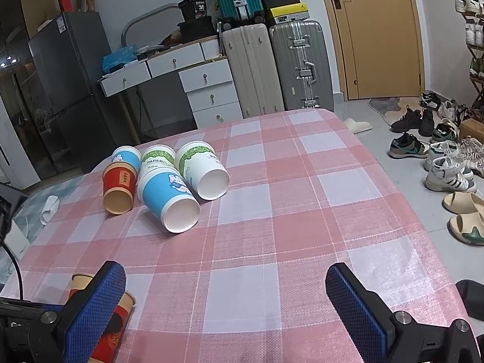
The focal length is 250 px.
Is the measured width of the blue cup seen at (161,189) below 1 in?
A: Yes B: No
B
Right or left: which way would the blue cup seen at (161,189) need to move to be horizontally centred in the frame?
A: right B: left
A
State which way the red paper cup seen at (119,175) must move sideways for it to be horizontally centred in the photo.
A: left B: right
B
